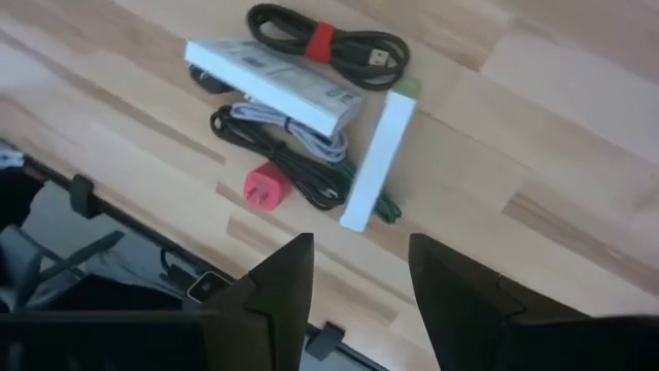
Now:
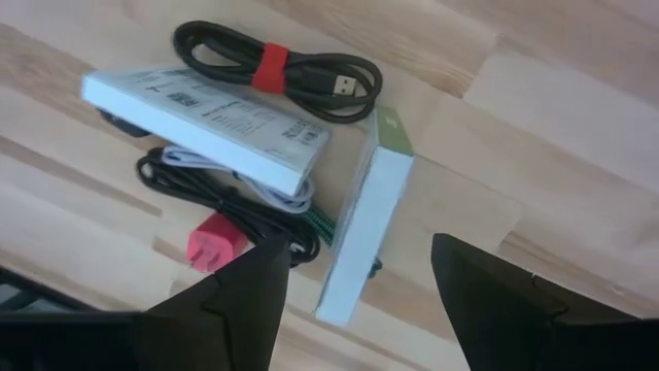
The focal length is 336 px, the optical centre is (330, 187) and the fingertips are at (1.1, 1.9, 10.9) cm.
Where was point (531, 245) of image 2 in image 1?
[537, 207]
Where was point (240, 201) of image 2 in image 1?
[288, 152]
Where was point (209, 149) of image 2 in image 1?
[271, 98]
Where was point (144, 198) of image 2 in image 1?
[213, 147]
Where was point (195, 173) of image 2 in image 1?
[254, 128]
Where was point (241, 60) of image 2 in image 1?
[298, 35]
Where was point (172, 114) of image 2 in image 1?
[246, 71]
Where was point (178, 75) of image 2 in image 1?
[249, 46]
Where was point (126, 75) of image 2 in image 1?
[214, 42]
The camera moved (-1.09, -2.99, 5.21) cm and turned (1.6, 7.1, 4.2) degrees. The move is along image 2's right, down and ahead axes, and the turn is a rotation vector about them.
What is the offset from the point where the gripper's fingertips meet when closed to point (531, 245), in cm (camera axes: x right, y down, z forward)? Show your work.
Match in image 1: (537, 207)
Lens distortion: small
With the camera's turn undone = (537, 207) rotated by (-1.6, -7.1, -4.2) degrees = (485, 202)
Parallax in x = 485 - 531 = -46 px
Pixels from centre = 485 - 330 = 155 px
Depth = (focal length * move right - pixels from centre * move ahead) / parallax = (336 * (-1.09) - 155 * 5.21) / (-46) = (-366.24 - 807.55) / (-46) = -1173.79 / (-46) = 25.5 cm
Right of the camera ≈ 15.5 cm
Down from the camera ≈ 4.4 cm
Offset = (right, down, depth) - fingertips = (15.5, 4.4, 25.5) - (1.1, 1.9, 10.9) = (14.4, 2.5, 14.6) cm
Between the fingers? no
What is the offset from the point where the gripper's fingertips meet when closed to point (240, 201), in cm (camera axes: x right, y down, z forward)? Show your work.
Match in image 1: (288, 152)
Lens distortion: small
With the camera's turn undone = (288, 152) rotated by (-1.6, -7.1, -4.2) degrees = (243, 166)
Parallax in y = 166 - 201 = -35 px
Pixels from centre = 166 - 187 = -21 px
Depth = (focal length * move down - pixels from centre * move ahead) / parallax = (336 * (-2.99) - (-21) * 5.21) / (-35) = (-1004.64 - (-109.41)) / (-35) = -895.23 / (-35) = 25.6 cm
Right of the camera = (x - centre x) * depth / focal length = (240 - 330) * 25.6 / 336 = -6.9 cm
Down from the camera = (y - centre y) * depth / focal length = (201 - 187) * 25.6 / 336 = 1.1 cm
Offset = (right, down, depth) - fingertips = (-6.9, 1.1, 25.6) - (1.1, 1.9, 10.9) = (-8.0, -0.8, 14.7) cm
Between the fingers? no
